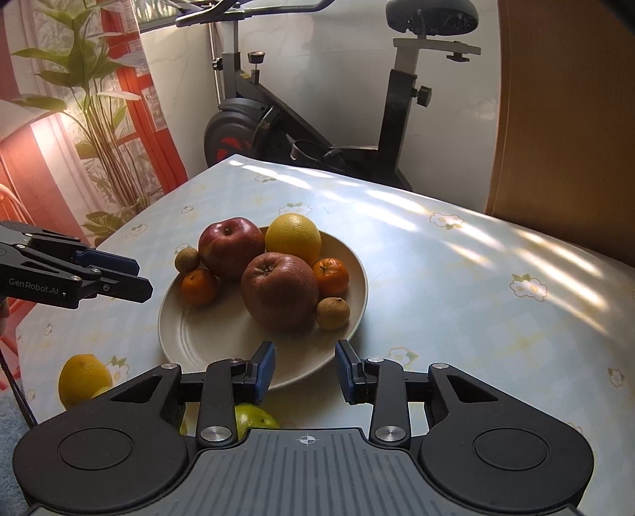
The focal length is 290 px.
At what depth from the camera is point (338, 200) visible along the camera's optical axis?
0.406 m

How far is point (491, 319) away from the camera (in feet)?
0.743

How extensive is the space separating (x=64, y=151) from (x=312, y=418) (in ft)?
2.725

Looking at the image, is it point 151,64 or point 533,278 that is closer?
point 533,278

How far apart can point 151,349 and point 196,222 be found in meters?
0.226

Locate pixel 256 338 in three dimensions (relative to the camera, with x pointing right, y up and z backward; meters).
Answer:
(-0.042, -0.053, -0.254)

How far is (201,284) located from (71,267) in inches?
5.41

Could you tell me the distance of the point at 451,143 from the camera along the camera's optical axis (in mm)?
849

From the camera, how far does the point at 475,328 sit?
0.734 feet

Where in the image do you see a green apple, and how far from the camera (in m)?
(254, 420), 0.163 m

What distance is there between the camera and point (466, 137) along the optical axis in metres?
0.801

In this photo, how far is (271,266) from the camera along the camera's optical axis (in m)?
0.233

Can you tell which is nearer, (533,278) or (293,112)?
(533,278)

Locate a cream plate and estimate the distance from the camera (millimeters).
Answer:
(222, 337), 260 millimeters

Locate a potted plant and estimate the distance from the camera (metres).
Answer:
(99, 119), 0.571 metres

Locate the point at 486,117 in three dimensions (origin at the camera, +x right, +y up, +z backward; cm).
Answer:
(58.1, 51.1, -71.1)

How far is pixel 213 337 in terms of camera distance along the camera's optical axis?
0.261m

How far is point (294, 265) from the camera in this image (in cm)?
22.7

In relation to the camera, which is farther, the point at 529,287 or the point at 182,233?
the point at 182,233

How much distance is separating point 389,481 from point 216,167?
649mm
